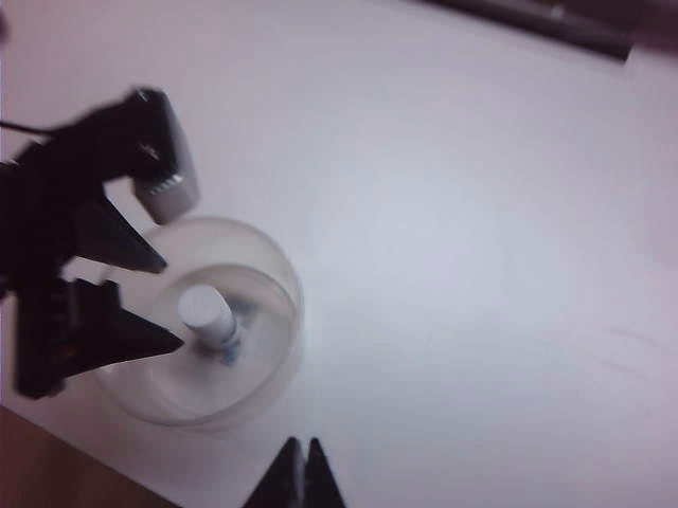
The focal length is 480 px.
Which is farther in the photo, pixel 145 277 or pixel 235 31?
pixel 235 31

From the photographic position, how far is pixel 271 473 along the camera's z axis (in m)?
0.084

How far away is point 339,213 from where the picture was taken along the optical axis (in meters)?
0.460

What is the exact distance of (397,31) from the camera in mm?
553

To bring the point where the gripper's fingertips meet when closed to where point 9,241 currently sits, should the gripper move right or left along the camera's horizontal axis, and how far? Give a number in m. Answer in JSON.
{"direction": "left", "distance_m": 0.143}

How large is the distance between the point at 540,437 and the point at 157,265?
1.028 feet

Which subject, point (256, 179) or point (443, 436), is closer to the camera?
point (443, 436)

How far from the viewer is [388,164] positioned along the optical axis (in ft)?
1.575

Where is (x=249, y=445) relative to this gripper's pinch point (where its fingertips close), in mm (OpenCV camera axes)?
(-66, 113, 282)

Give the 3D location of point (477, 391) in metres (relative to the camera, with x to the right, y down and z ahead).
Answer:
(0.106, 0.112, 0.389)

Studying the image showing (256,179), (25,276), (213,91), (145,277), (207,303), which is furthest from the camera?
(213,91)

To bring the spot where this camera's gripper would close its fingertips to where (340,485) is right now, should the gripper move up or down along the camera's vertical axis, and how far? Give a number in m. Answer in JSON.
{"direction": "down", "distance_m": 0.138}

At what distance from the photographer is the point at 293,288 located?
43.0cm

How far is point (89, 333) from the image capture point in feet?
0.738

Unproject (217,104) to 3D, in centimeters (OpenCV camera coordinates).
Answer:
(-13.7, -15.9, 51.8)

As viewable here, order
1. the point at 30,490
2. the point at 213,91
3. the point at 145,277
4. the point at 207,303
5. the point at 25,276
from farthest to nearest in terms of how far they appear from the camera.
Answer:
the point at 30,490, the point at 213,91, the point at 145,277, the point at 207,303, the point at 25,276

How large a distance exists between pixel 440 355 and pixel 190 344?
0.212 meters

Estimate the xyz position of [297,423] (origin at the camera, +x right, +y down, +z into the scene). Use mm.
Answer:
(-38, 136, 383)

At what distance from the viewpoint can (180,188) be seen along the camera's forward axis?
0.724 ft

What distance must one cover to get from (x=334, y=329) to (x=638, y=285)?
0.877 ft

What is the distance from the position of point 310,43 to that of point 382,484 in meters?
0.456

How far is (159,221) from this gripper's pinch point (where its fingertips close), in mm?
163

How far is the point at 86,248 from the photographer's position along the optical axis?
28.8 cm

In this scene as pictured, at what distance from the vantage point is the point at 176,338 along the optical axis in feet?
0.956

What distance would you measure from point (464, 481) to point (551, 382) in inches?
4.14

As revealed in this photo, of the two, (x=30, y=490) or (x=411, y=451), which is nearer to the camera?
(x=411, y=451)

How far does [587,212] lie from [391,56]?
265 millimetres
